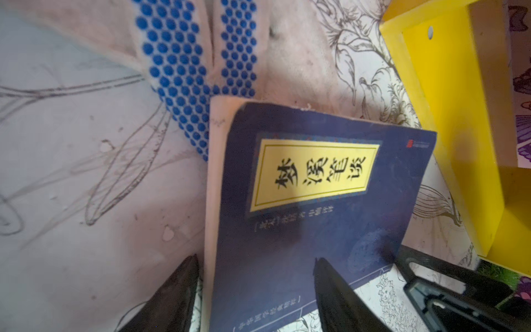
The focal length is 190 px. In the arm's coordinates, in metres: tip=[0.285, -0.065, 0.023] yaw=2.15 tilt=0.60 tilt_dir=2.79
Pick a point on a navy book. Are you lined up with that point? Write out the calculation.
Navy book: at (302, 229)
Spot straight below the gripper: (253, 270)
Error right in the image ≈ 0.030 m
Error up in the image ≈ 0.014 m
Image right, in the arm's axes = (cos(yaw), sin(yaw)) = (cos(2.15), sin(2.15)) = (-0.547, 0.837)
Image up, in the arm's axes = (-sin(yaw), cos(yaw)) = (-0.837, -0.547)
Move = error right × image right + error up × image up = 0.030 × (-0.547, 0.837) + 0.014 × (-0.837, -0.547) = (-0.028, 0.017) m
Goal = tip + move = (0.285, -0.065) + (-0.028, 0.017) = (0.257, -0.048) m
Length of the move = √((-0.028)² + 0.017²) = 0.033 m
Lined up (within 0.02 m)? 0.033 ≥ 0.02, so no
